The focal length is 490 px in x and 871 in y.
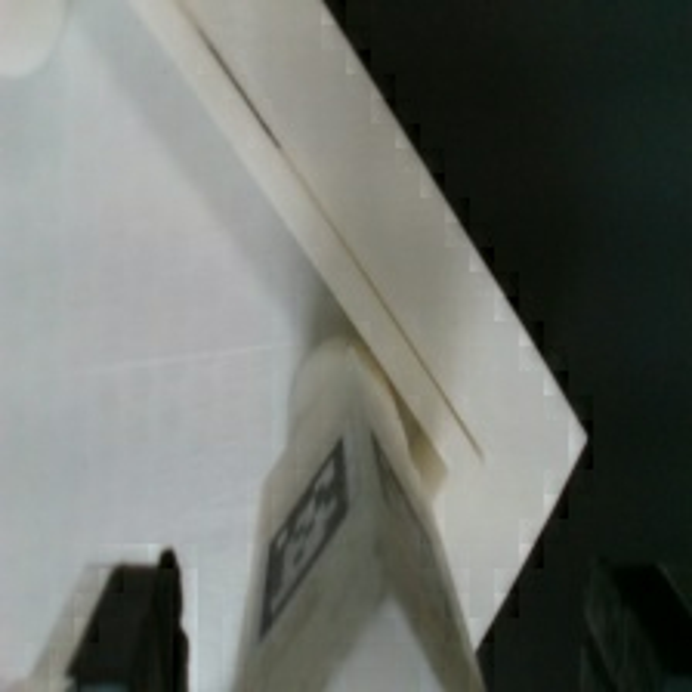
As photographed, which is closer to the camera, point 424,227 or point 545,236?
point 424,227

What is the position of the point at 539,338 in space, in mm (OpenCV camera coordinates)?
(58, 0, 152)

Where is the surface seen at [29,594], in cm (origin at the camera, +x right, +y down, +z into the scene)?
(-9.8, 4.3, 14.8)

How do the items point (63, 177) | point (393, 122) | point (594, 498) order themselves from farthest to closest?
point (594, 498)
point (63, 177)
point (393, 122)

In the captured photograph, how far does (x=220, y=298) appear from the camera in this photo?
14.1cm

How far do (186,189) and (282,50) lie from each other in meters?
0.043

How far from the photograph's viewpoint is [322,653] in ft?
0.206

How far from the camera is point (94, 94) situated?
13.1 centimetres

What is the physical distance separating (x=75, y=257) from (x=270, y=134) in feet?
0.214

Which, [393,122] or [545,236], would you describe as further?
[545,236]

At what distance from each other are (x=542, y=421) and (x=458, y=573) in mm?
31

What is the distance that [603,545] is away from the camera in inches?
6.44

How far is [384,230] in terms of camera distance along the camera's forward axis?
0.379ft

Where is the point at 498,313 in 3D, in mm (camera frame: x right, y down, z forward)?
(36, -4, 120)

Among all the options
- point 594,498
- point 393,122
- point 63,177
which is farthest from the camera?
point 594,498

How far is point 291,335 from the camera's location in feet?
0.472

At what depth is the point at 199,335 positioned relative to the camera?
14.2 cm

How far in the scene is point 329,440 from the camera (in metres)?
0.102

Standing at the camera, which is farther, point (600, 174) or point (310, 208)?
point (600, 174)

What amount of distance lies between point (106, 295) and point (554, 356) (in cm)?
13.4

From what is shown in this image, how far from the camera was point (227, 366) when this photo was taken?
144 mm

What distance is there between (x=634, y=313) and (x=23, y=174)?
0.180 m

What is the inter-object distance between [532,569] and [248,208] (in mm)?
113
